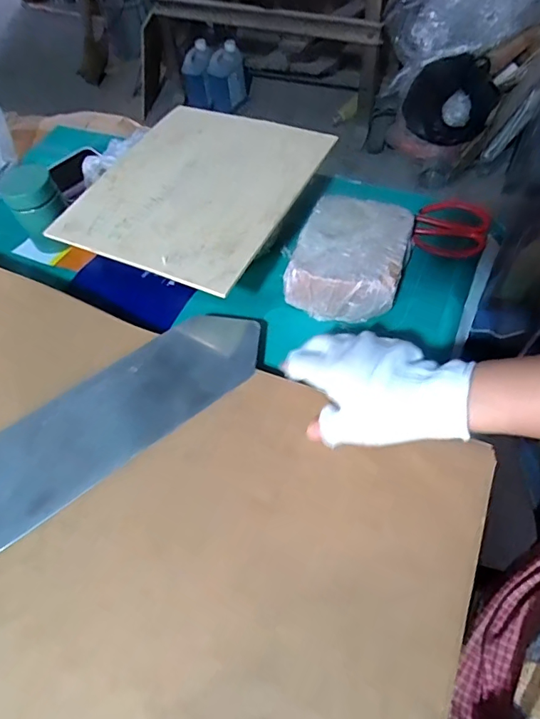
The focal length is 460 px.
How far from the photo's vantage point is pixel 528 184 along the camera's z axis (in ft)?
4.764

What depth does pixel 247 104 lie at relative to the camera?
2.134m

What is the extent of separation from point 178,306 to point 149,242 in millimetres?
81

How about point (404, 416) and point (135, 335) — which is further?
point (135, 335)

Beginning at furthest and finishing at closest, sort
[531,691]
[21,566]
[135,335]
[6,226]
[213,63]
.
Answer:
[213,63], [6,226], [135,335], [21,566], [531,691]

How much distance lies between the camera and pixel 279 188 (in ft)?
1.691

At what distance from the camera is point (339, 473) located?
1.277 feet

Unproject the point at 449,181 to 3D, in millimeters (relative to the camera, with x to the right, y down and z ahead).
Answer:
(677, -672, 1749)

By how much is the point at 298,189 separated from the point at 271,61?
1.858 m

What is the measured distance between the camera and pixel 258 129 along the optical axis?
0.599 metres

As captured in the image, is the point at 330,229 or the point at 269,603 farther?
the point at 330,229

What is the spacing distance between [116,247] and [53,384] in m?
0.158

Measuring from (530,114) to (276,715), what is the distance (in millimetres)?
1648

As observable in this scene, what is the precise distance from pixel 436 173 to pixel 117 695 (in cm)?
183.8

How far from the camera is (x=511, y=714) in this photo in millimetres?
320

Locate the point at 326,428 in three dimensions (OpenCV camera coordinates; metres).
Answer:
(0.047, 0.058, 0.389)

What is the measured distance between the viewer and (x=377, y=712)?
0.971 ft

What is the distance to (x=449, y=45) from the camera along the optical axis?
1.665 m

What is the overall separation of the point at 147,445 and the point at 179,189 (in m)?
0.302

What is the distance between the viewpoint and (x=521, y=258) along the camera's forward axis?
1.535 feet

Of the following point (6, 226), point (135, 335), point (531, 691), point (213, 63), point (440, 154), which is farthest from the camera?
point (213, 63)

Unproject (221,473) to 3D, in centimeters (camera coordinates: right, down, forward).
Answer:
(-4.2, 9.7, 39.8)

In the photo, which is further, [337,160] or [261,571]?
[337,160]
